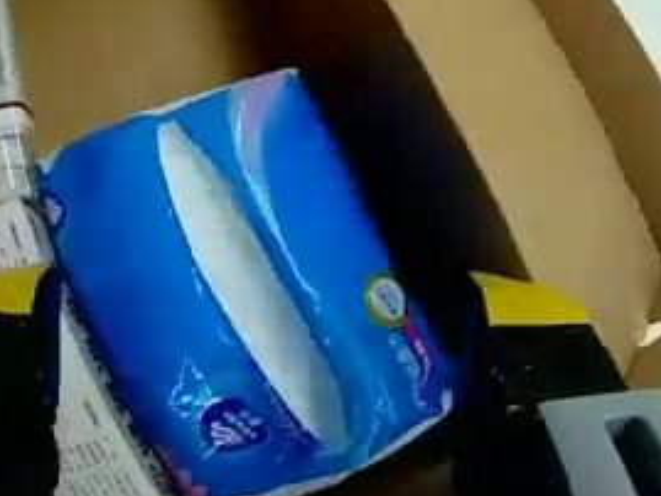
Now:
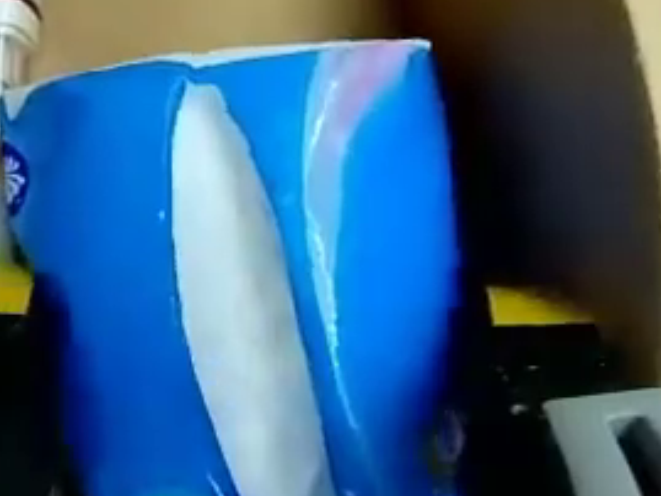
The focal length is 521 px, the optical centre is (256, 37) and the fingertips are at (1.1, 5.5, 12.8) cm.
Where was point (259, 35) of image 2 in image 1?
[190, 88]
